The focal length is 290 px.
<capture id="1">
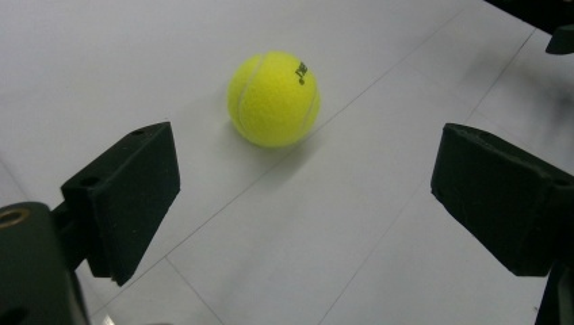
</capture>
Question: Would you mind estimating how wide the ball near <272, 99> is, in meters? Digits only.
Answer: 0.061

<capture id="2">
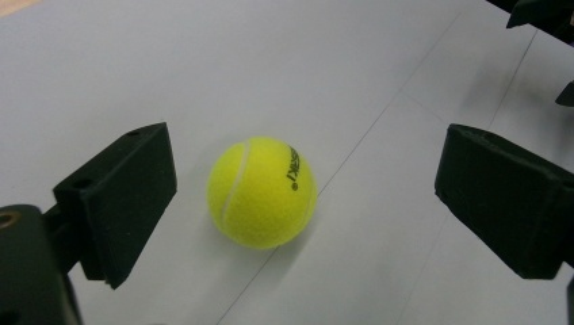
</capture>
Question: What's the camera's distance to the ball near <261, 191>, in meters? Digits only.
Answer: 0.151

